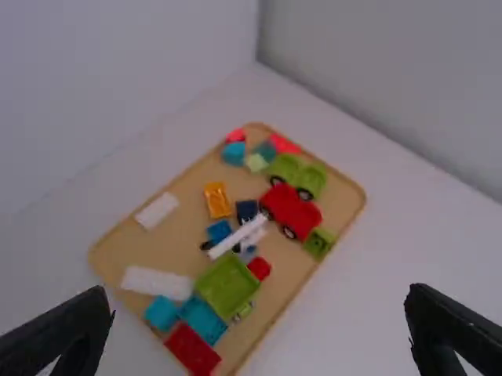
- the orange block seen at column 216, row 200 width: 34 millimetres
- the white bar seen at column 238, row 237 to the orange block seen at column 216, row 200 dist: 80 millimetres
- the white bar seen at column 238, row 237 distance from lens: 422 millimetres
